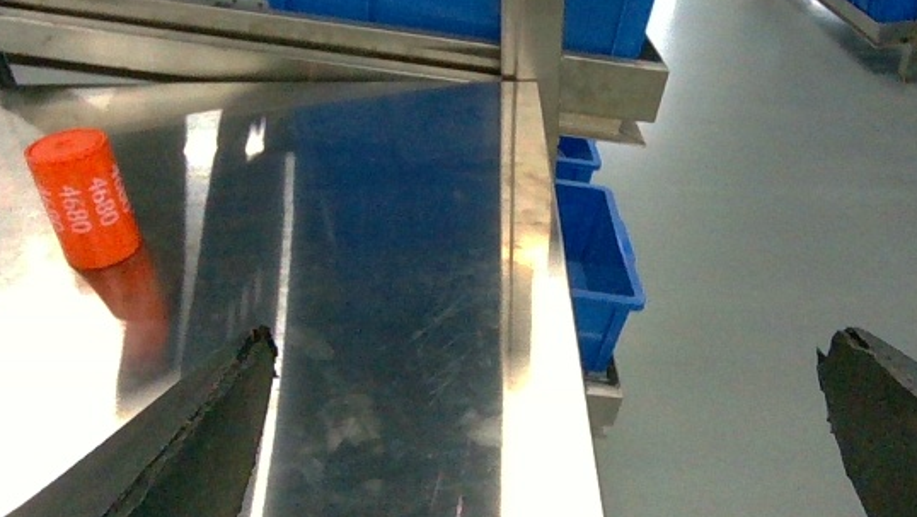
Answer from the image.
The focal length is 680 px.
> If I wanted my jaws lined up with the orange capacitor, how far would I slide sideways, in cm? Use a full sentence.
The arm's lateral step to align the jaws with the orange capacitor is 26.8 centimetres left.
> Checking: how far is the orange capacitor from my camera right now, in cm? Use a full sentence.
The distance between the camera and the orange capacitor comes out to 42.4 centimetres.
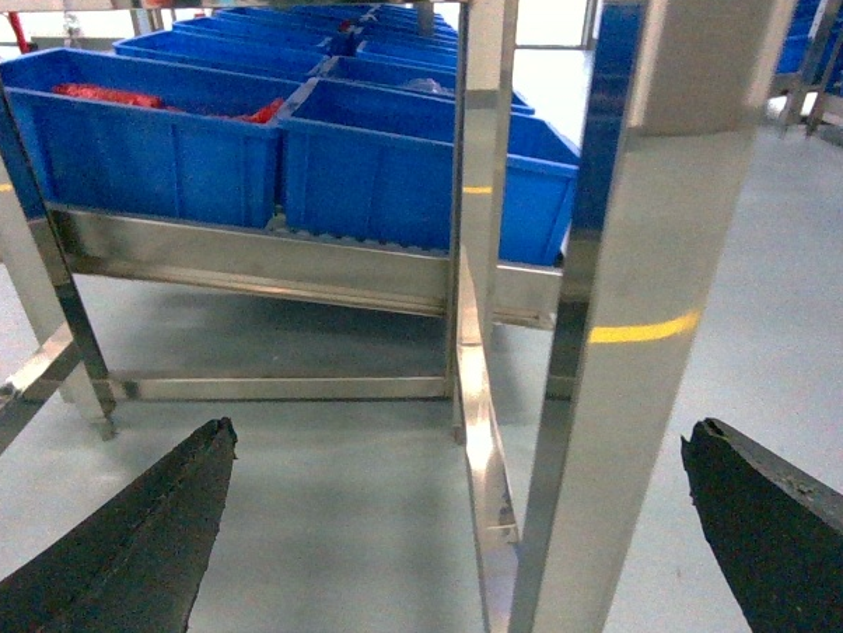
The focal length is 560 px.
> If I wanted my jaws lined up with the shelf rack @ (642, 258), how far would I slide sideways, in cm? Use a full sentence.
The arm's lateral step to align the jaws with the shelf rack @ (642, 258) is 6.8 centimetres right.
> Checking: how far is the shelf rack @ (642, 258) from my camera right now, in cm? Use a full sentence.
The distance between the camera and the shelf rack @ (642, 258) comes out to 18.3 centimetres.
